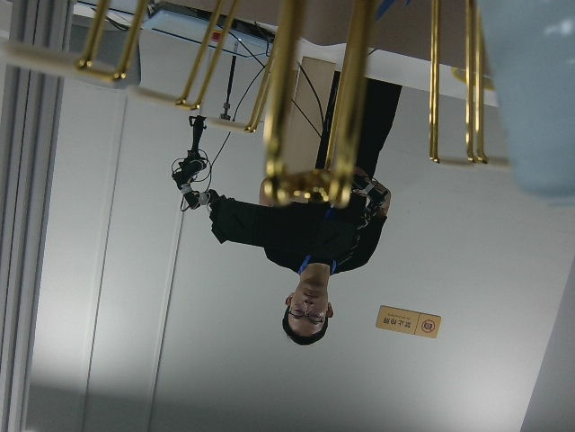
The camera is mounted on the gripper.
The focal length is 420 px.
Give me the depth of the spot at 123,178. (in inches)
About 97.5 inches
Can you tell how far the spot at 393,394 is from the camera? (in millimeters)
About 2696 millimeters
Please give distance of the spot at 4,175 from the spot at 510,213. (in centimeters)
About 266.2 centimeters
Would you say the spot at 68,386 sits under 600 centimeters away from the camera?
Yes
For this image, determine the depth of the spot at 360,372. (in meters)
About 2.670 meters
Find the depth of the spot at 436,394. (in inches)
About 106.6 inches
